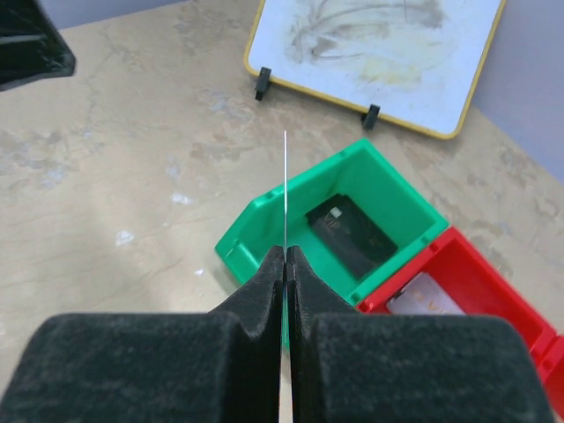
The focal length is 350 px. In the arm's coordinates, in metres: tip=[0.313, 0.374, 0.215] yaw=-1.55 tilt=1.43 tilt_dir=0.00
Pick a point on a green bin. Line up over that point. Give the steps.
Green bin: pixel (264, 215)
Spot straight below the gripper: (251, 342)
Error right in the picture ≈ 0.001 m
Error up in the picture ≈ 0.097 m
Picture right, in the arm's axes = (cos(yaw), sin(yaw)) = (cos(-1.55), sin(-1.55)) = (0.021, -1.000)
Picture up, in the arm's axes = (-sin(yaw), cos(yaw)) = (1.000, 0.021)
Move = error right · picture right + error up · picture up = 0.001 · (0.021, -1.000) + 0.097 · (1.000, 0.021) = (0.097, 0.001) m
Goal = tip + move = (0.313, 0.374) + (0.097, 0.001) = (0.410, 0.375) m
Distance to move = √(0.097² + 0.001²) = 0.097 m
Already lined up (within 0.02 m)? 0.097 ≥ 0.02, so no
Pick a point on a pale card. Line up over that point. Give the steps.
Pale card: pixel (423, 299)
Spot straight below the gripper: (251, 342)
Error right in the picture ≈ 0.168 m
Error up in the picture ≈ 0.043 m
Picture right, in the arm's axes = (cos(yaw), sin(yaw)) = (cos(-1.55), sin(-1.55)) = (0.021, -1.000)
Picture up, in the arm's axes = (-sin(yaw), cos(yaw)) = (1.000, 0.021)
Move = error right · picture right + error up · picture up = 0.168 · (0.021, -1.000) + 0.043 · (1.000, 0.021) = (0.047, -0.167) m
Goal = tip + move = (0.313, 0.374) + (0.047, -0.167) = (0.360, 0.207) m
Distance to move = √(0.047² + (-0.167)²) = 0.173 m
Already lined up (within 0.02 m)? 0.173 ≥ 0.02, so no
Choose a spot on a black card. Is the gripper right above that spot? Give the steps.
Black card: pixel (350, 233)
Spot straight below the gripper: (251, 342)
Error right in the picture ≈ 0.099 m
Error up in the picture ≈ 0.114 m
Picture right, in the arm's axes = (cos(yaw), sin(yaw)) = (cos(-1.55), sin(-1.55)) = (0.021, -1.000)
Picture up, in the arm's axes = (-sin(yaw), cos(yaw)) = (1.000, 0.021)
Move = error right · picture right + error up · picture up = 0.099 · (0.021, -1.000) + 0.114 · (1.000, 0.021) = (0.116, -0.097) m
Goal = tip + move = (0.313, 0.374) + (0.116, -0.097) = (0.429, 0.277) m
Distance to move = √(0.116² + (-0.097)²) = 0.151 m
Lined up (within 0.02 m)? 0.151 ≥ 0.02, so no
